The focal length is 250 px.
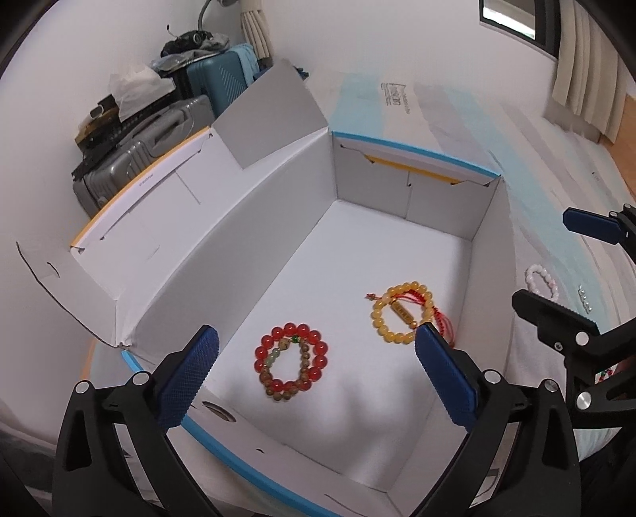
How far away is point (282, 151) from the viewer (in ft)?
1.139

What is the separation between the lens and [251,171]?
1.392 feet

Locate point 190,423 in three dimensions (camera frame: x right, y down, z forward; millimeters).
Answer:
(-71, 91, 101)

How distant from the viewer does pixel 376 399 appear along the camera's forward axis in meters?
0.199

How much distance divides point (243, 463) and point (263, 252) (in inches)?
8.14

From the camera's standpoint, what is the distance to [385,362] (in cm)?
22.1

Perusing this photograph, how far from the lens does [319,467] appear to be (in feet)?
0.509

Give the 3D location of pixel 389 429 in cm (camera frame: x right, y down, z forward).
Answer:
(6.7, 15.6, 18.0)

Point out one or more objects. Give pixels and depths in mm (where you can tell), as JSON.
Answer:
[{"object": "open white cardboard box", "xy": [278, 223], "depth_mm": 269}, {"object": "red bead bracelet", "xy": [292, 361]}, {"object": "yellow bead bracelet", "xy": [402, 317]}, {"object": "pink bead bracelet", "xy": [541, 283]}]

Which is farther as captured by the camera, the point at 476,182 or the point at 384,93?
the point at 384,93

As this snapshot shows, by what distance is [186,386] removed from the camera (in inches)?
2.87

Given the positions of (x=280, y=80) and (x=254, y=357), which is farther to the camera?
(x=280, y=80)

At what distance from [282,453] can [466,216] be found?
1.103 ft

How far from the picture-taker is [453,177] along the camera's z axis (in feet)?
0.813

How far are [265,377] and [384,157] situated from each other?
0.938 ft

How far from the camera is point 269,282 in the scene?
29.0 centimetres

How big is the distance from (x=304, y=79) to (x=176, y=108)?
1.929 ft
